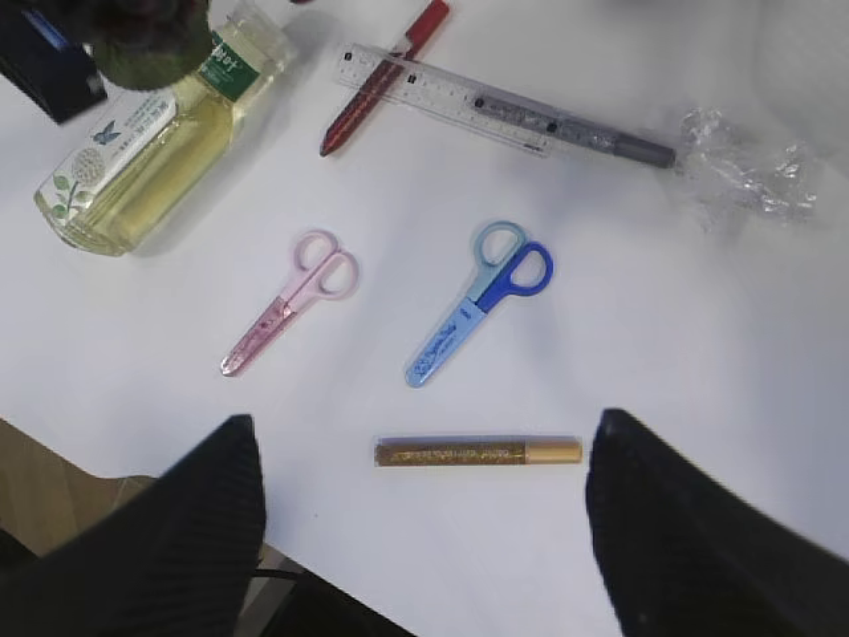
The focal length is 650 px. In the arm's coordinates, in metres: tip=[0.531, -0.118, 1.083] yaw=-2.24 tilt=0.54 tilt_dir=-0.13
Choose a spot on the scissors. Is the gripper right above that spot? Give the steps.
Scissors: at (494, 284)
Going straight down, the gripper lands at: (550, 345)
Offset right in the image: about -0.035 m
Offset up in the image: about 0.038 m
Image right, in the arm's axes = (cos(yaw), sin(yaw)) = (cos(-2.24), sin(-2.24)) = (-0.620, -0.784)
Image up, in the arm's axes = (-sin(yaw), cos(yaw)) = (0.784, -0.620)
Move = offset right * image right + offset up * image up = -0.035 * (-0.620, -0.784) + 0.038 * (0.784, -0.620) = (0.051, 0.004) m
Goal = tip + move = (0.531, -0.118) + (0.051, 0.004) = (0.582, -0.114) m
Distance to move = sqrt(0.051^2 + 0.004^2) = 0.051 m
Lined up (within 0.02 m)? 0.051 >= 0.02, so no
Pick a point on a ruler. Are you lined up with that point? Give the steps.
Ruler: at (518, 120)
Going straight down, the gripper lands at: (550, 345)
Offset right in the image: about -0.020 m
Offset up in the image: about 0.143 m
Image right, in the arm's axes = (cos(yaw), sin(yaw)) = (cos(-2.24), sin(-2.24)) = (-0.620, -0.784)
Image up, in the arm's axes = (-sin(yaw), cos(yaw)) = (0.784, -0.620)
Move = offset right * image right + offset up * image up = -0.020 * (-0.620, -0.784) + 0.143 * (0.784, -0.620) = (0.125, -0.073) m
Goal = tip + move = (0.531, -0.118) + (0.125, -0.073) = (0.656, -0.191) m
Distance to move = sqrt(0.125^2 + (-0.073)^2) = 0.145 m
Lined up (within 0.02 m)? 0.145 >= 0.02, so no
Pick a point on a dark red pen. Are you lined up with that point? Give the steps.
Dark red pen: at (388, 72)
Going straight down, the gripper lands at: (550, 345)
Offset right in the image: about -0.108 m
Offset up in the image: about 0.183 m
Image right, in the arm's axes = (cos(yaw), sin(yaw)) = (cos(-2.24), sin(-2.24)) = (-0.620, -0.784)
Image up, in the arm's axes = (-sin(yaw), cos(yaw)) = (0.784, -0.620)
Move = offset right * image right + offset up * image up = -0.108 * (-0.620, -0.784) + 0.183 * (0.784, -0.620) = (0.210, -0.029) m
Goal = tip + move = (0.531, -0.118) + (0.210, -0.029) = (0.741, -0.147) m
Distance to move = sqrt(0.210^2 + (-0.029)^2) = 0.212 m
Lined up (within 0.02 m)? 0.212 >= 0.02, so no
